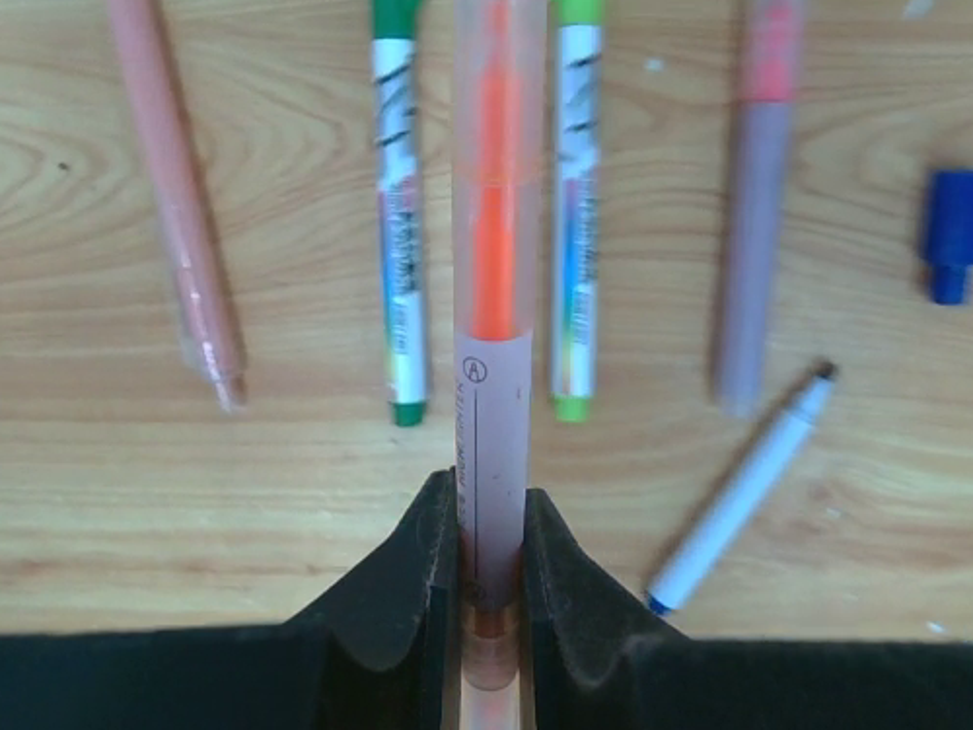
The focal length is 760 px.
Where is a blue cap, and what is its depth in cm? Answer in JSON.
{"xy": [962, 205], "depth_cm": 18.5}
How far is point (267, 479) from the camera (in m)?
0.23
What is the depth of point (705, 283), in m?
0.20
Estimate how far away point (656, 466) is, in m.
0.22
